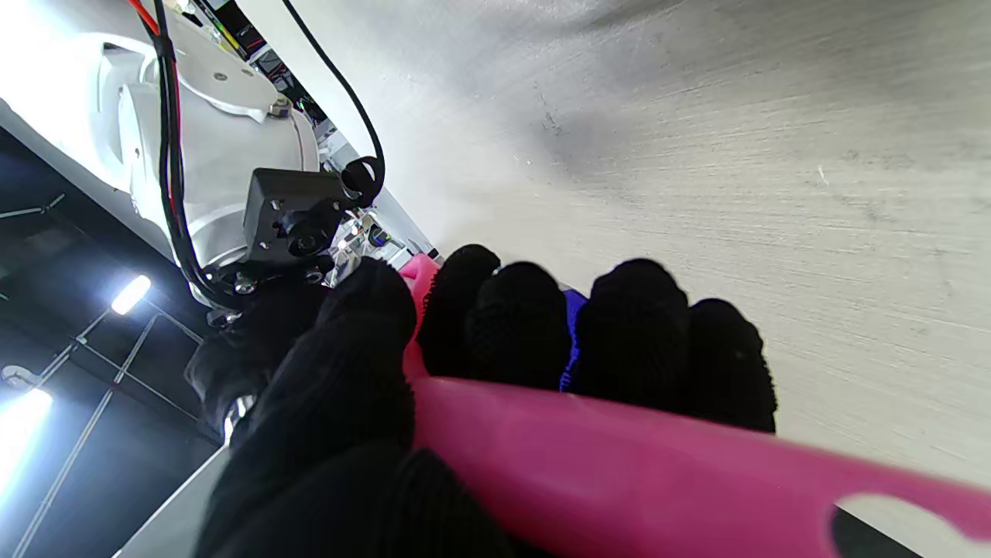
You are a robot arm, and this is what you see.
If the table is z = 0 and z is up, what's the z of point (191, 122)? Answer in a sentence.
Relative to the table, the height of point (191, 122) is 16.3 centimetres.
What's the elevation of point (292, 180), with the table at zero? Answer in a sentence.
Measured up from the table, point (292, 180) is at 14.5 centimetres.
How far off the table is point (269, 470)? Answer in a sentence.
Point (269, 470) is 17.8 centimetres above the table.
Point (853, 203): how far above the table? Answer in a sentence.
Relative to the table, the height of point (853, 203) is 0.0 centimetres.
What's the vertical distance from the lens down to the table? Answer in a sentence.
The lens's height over the table is 14.9 centimetres.
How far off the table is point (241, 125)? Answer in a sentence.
Relative to the table, the height of point (241, 125) is 14.4 centimetres.
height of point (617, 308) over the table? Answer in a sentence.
Point (617, 308) is 11.6 centimetres above the table.
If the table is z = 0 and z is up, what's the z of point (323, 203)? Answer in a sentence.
Measured up from the table, point (323, 203) is at 14.2 centimetres.
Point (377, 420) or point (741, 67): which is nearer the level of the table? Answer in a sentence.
Of point (377, 420) and point (741, 67), point (741, 67) is lower.
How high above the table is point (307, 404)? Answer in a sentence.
Point (307, 404) is 16.9 centimetres above the table.
